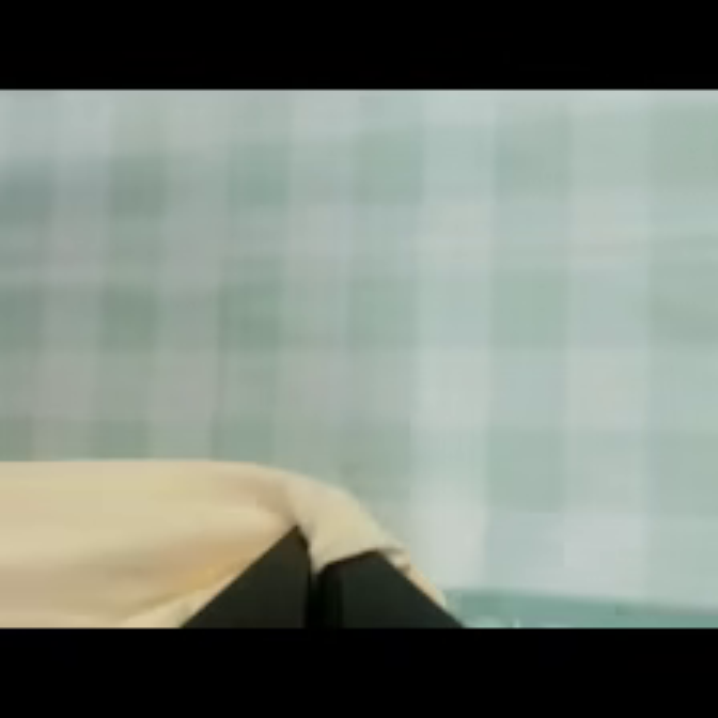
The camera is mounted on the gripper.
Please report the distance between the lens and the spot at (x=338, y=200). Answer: 42.9 centimeters.
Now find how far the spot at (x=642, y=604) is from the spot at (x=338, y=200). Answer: 27.1 centimeters.
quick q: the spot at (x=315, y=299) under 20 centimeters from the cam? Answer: No.
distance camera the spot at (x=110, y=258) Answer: 46.1 centimeters.
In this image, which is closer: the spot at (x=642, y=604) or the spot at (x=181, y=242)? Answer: The spot at (x=642, y=604).
